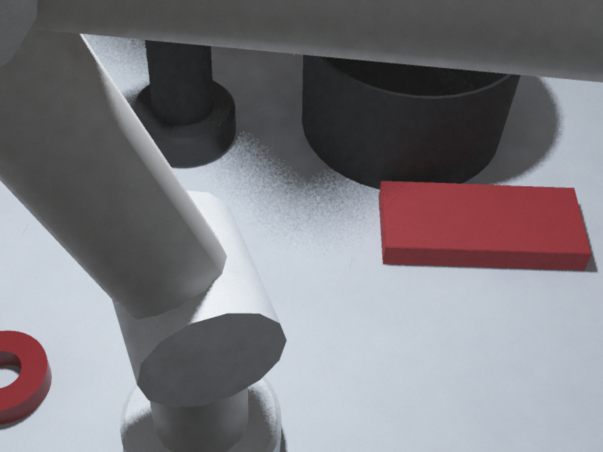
**What is the depth value of the box near [482, 226]?**
0.764 metres

**What is the depth value of the surface at [139, 10]?**
0.318 metres

**What is the depth value of the surface at [127, 239]?**
0.415 metres

**What is the depth value of the surface at [454, 16]?**
0.354 metres

**What is the depth value of the surface at [220, 386]?**
0.513 metres

**What is the depth value of the surface at [219, 58]?**
0.935 metres

**Please report the distance between the lens and the surface at [252, 391].**
0.636 metres

